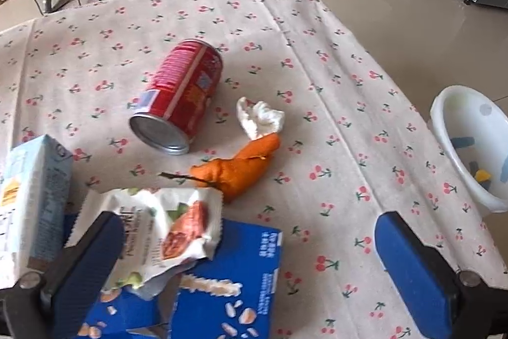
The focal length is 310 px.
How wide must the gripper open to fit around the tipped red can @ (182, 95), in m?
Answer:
0.048 m, roughly.
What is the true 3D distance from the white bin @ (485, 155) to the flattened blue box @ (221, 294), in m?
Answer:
Around 0.454 m, point to point.
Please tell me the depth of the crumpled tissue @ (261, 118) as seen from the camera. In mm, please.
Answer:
Somewhere near 252 mm.
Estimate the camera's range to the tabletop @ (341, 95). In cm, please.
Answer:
It's 29.5 cm away.
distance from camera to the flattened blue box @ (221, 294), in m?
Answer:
The depth is 0.168 m.
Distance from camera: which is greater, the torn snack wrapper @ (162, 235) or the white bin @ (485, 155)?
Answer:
The white bin lies farther out.
